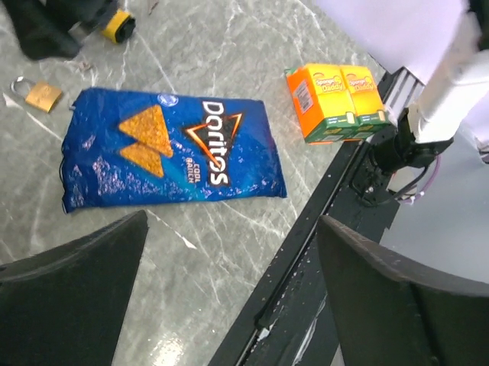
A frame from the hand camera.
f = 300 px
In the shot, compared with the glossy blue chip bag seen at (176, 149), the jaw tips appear lower.
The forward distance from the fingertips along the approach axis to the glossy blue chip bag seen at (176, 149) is 22.1 centimeters.
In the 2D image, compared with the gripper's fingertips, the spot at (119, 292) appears lower.
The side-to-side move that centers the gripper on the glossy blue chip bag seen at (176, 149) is 9.1 centimeters left.
